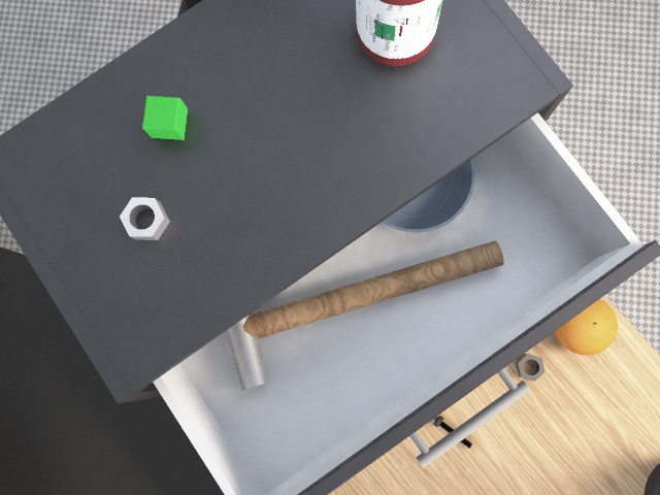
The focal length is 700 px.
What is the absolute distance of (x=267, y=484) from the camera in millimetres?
664

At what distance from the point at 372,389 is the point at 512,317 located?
0.499ft

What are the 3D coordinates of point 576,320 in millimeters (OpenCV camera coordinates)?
(310, 91, 875)

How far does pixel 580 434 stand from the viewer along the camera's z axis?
918 mm

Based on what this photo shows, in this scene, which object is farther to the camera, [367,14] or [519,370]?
[519,370]

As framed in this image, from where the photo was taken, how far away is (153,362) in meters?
0.562

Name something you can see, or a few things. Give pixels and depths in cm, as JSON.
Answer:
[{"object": "hammer", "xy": [349, 302], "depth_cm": 66.3}, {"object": "nut", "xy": [134, 211], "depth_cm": 57.2}, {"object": "cube", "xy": [165, 118], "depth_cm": 56.5}]

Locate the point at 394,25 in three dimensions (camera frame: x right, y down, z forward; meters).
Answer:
(0.048, -0.165, 0.519)

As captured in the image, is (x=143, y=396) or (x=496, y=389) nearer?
(x=143, y=396)

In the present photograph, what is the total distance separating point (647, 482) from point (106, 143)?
77.7 centimetres

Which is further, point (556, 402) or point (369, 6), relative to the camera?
point (556, 402)

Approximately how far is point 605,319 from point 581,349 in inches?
1.91

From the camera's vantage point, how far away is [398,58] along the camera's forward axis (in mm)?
575

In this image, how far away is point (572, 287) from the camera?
592mm

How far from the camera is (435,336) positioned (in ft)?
2.224

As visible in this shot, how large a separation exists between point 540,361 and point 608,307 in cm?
11.1

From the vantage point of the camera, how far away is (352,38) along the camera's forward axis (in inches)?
23.52

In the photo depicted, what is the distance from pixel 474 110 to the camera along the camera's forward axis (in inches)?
22.92
